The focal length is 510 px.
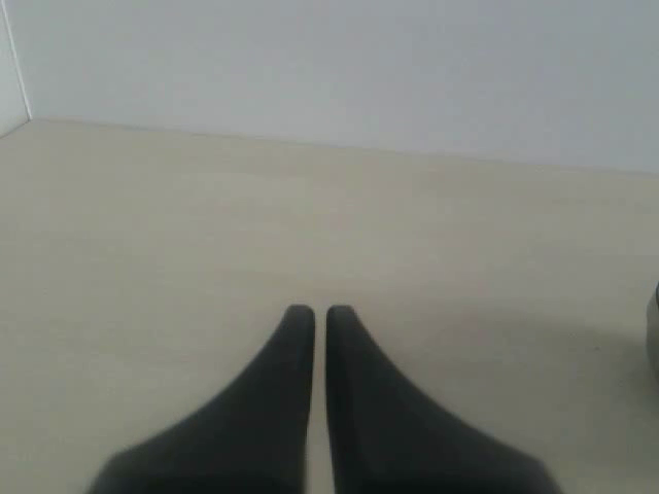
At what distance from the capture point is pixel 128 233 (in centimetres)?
47.2

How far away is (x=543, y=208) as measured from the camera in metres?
0.571

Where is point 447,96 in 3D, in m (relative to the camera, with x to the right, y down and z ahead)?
(0.147, -0.157, 0.623)

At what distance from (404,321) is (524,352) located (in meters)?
0.089

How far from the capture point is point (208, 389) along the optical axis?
32.7 centimetres

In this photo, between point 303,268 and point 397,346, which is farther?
point 303,268

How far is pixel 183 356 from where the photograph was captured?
0.349 metres

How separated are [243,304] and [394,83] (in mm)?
356

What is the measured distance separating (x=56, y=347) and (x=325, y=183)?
12.83 inches

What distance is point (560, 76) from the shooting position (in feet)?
1.957

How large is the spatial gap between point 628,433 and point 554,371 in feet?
0.187

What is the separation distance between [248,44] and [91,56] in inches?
8.03

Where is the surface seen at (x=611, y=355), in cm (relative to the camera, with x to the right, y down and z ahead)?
(21.0, 9.7, 37.9)

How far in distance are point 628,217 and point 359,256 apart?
1.059 ft

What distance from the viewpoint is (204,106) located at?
664 millimetres

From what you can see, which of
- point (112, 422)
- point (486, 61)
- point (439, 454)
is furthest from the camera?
point (486, 61)

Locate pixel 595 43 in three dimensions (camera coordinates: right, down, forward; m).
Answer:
(0.299, -0.201, 0.572)

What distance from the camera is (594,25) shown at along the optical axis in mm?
561

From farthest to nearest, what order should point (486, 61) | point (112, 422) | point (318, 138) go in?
point (318, 138), point (486, 61), point (112, 422)

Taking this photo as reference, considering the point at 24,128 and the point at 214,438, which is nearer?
the point at 214,438

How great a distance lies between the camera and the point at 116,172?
57.1cm

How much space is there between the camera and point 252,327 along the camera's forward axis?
376 millimetres
